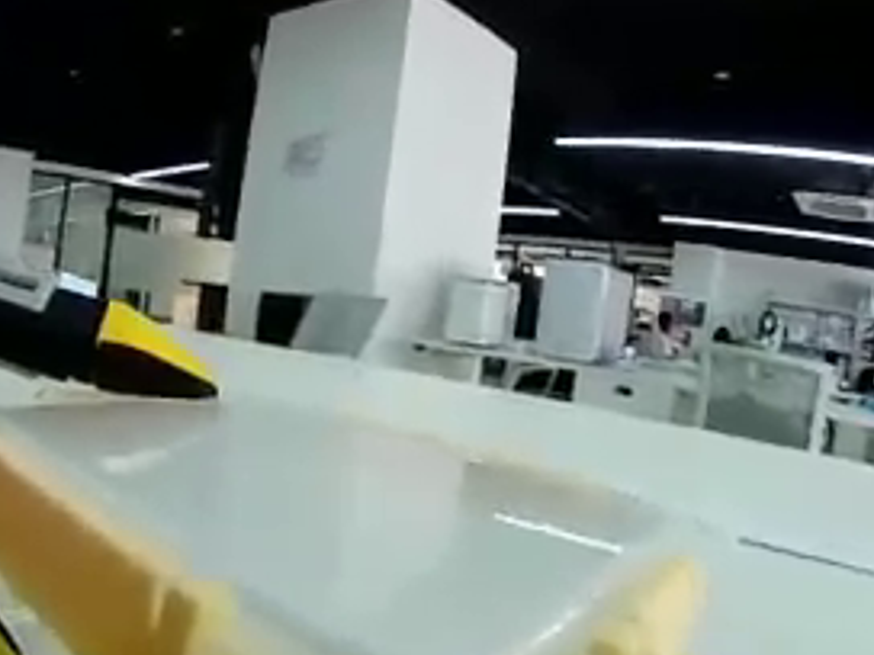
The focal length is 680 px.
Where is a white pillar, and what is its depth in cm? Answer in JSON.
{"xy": [374, 184], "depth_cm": 328.0}
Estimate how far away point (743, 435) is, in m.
2.03
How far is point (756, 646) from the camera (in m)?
0.27
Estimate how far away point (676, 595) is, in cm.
12.0
